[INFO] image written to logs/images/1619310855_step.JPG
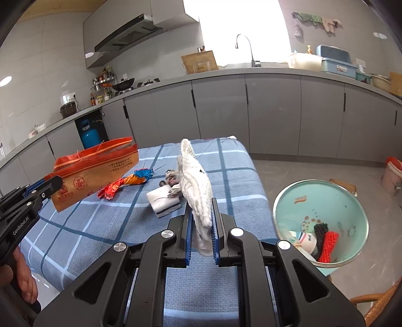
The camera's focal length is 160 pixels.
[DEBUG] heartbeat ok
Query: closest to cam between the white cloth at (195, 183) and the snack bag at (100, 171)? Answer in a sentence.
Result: The nearer to the camera, of the white cloth at (195, 183) and the snack bag at (100, 171), is the white cloth.
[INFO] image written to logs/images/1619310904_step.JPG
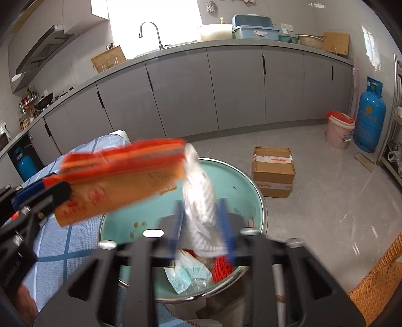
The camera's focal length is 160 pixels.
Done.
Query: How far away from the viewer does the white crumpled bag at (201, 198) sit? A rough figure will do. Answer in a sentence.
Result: Measured from the camera, the white crumpled bag at (201, 198) is 112 millimetres away.
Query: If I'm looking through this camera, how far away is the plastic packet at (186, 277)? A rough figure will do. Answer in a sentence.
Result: The plastic packet at (186, 277) lies at roughly 185 millimetres from the camera.
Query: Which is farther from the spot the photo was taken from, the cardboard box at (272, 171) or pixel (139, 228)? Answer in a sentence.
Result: Of the pair the cardboard box at (272, 171) and pixel (139, 228), the one farther out is the cardboard box at (272, 171).
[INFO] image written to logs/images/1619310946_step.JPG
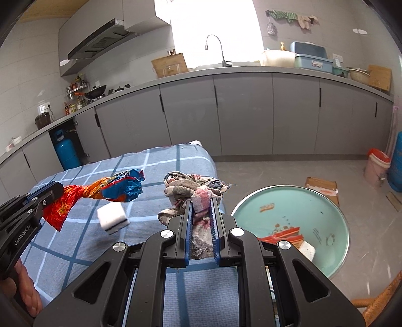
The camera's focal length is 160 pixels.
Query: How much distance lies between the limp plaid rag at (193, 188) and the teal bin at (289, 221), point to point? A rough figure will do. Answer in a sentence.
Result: Between the limp plaid rag at (193, 188) and the teal bin at (289, 221), the distance is 301 millimetres.
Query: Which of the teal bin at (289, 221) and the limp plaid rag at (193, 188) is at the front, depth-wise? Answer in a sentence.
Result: Looking at the teal bin at (289, 221) and the limp plaid rag at (193, 188), what sits nearer the lens is the limp plaid rag.
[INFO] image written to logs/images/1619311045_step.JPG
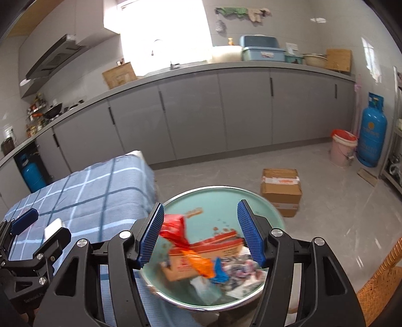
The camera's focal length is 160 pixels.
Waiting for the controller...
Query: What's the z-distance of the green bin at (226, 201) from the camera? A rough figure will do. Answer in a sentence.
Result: The camera sees the green bin at (226, 201) at a depth of 288 millimetres.
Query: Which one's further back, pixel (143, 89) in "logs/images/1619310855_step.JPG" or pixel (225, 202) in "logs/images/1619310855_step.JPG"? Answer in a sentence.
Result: When pixel (143, 89) in "logs/images/1619310855_step.JPG" and pixel (225, 202) in "logs/images/1619310855_step.JPG" are compared by camera distance, the farther is pixel (143, 89) in "logs/images/1619310855_step.JPG".
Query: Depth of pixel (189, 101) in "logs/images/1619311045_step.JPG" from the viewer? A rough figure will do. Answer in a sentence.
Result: The camera sees pixel (189, 101) in "logs/images/1619311045_step.JPG" at a depth of 1034 millimetres.
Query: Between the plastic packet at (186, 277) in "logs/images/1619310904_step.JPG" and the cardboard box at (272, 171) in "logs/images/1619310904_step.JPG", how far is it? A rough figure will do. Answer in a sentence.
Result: The real-world distance between the cardboard box at (272, 171) in "logs/images/1619310904_step.JPG" and the plastic packet at (186, 277) in "logs/images/1619310904_step.JPG" is approximately 598 millimetres.
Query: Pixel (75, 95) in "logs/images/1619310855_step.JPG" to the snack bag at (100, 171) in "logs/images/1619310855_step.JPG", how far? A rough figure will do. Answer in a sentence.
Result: The direct distance between pixel (75, 95) in "logs/images/1619310855_step.JPG" and the snack bag at (100, 171) in "logs/images/1619310855_step.JPG" works out to 2371 millimetres.
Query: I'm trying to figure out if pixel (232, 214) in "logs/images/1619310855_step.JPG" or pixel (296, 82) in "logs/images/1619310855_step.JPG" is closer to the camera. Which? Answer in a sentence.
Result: Comparing pixel (232, 214) in "logs/images/1619310855_step.JPG" with pixel (296, 82) in "logs/images/1619310855_step.JPG", the nearer to the camera is pixel (232, 214) in "logs/images/1619310855_step.JPG".
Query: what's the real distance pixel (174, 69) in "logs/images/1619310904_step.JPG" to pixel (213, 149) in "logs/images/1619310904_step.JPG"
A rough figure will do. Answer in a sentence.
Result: The estimated distance from pixel (213, 149) in "logs/images/1619310904_step.JPG" to pixel (174, 69) in "logs/images/1619310904_step.JPG" is 651 millimetres.
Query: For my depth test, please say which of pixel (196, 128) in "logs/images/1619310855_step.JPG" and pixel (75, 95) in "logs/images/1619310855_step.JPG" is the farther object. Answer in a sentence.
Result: Looking at pixel (196, 128) in "logs/images/1619310855_step.JPG" and pixel (75, 95) in "logs/images/1619310855_step.JPG", the one further back is pixel (75, 95) in "logs/images/1619310855_step.JPG".
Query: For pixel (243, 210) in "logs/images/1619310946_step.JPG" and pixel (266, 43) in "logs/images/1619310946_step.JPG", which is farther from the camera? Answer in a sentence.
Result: Of pixel (243, 210) in "logs/images/1619310946_step.JPG" and pixel (266, 43) in "logs/images/1619310946_step.JPG", the one farther from the camera is pixel (266, 43) in "logs/images/1619310946_step.JPG".
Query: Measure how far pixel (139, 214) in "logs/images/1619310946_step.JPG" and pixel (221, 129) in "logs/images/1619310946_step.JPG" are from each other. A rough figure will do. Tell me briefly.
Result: From pixel (139, 214) in "logs/images/1619310946_step.JPG" to pixel (221, 129) in "logs/images/1619310946_step.JPG" it is 1006 millimetres.
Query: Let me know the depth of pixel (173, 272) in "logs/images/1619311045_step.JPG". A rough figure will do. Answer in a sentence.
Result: From where the picture was taken, pixel (173, 272) in "logs/images/1619311045_step.JPG" is about 203 millimetres away.
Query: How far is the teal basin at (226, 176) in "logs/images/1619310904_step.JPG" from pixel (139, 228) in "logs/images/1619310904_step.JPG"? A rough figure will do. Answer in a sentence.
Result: distance from the teal basin at (226, 176) in "logs/images/1619310904_step.JPG" to pixel (139, 228) in "logs/images/1619310904_step.JPG" is roughly 181 millimetres
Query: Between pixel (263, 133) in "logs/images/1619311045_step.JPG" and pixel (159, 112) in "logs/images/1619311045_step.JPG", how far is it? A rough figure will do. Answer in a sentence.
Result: Measured in 3D, the distance from pixel (159, 112) in "logs/images/1619311045_step.JPG" to pixel (263, 133) in "logs/images/1619311045_step.JPG" is 836 millimetres.
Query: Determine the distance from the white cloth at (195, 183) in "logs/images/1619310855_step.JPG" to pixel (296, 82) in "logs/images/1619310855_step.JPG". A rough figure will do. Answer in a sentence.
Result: The direct distance between the white cloth at (195, 183) in "logs/images/1619310855_step.JPG" and pixel (296, 82) in "logs/images/1619310855_step.JPG" works out to 1158 millimetres.
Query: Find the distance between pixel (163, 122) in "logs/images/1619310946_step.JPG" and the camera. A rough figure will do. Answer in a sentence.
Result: Seen from the camera, pixel (163, 122) in "logs/images/1619310946_step.JPG" lies at a depth of 1230 millimetres.
